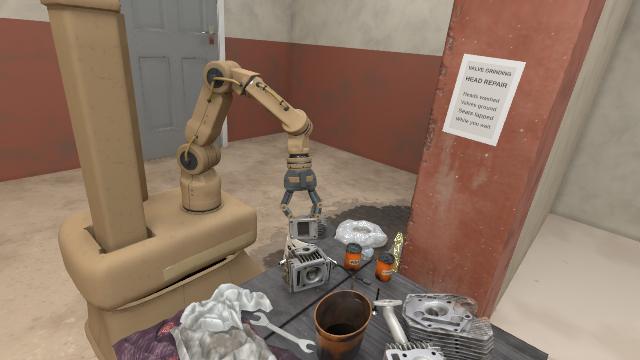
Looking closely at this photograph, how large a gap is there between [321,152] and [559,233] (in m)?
2.045

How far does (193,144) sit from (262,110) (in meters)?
2.840

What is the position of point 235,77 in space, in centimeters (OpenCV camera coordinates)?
(-19.4, -23.5, 74.9)

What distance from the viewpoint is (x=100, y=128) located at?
2.098 feet

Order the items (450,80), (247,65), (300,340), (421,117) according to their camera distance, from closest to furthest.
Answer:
(300,340) < (450,80) < (421,117) < (247,65)

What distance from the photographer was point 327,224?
162.5 cm

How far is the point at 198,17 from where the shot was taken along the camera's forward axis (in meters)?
2.669

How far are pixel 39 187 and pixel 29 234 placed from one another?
2.082 feet

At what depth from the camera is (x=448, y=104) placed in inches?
36.02

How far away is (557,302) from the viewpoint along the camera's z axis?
1446 mm

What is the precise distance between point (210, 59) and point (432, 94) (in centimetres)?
191.5

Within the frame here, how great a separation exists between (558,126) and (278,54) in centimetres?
301.7

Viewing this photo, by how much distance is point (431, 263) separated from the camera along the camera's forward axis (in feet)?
3.513

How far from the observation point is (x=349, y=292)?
0.671 meters

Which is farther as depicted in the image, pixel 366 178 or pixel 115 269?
pixel 366 178

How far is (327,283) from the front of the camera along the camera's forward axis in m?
0.828

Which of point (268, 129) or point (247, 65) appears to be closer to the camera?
point (247, 65)

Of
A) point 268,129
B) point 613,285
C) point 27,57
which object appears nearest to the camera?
point 613,285

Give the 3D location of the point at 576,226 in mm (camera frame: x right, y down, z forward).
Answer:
(1687, 306, 2151)

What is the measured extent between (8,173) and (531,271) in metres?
3.217

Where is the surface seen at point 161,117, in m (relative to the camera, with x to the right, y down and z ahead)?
(-1.309, -0.516, 2.700)

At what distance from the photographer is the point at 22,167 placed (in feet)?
7.270

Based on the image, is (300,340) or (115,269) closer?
(300,340)
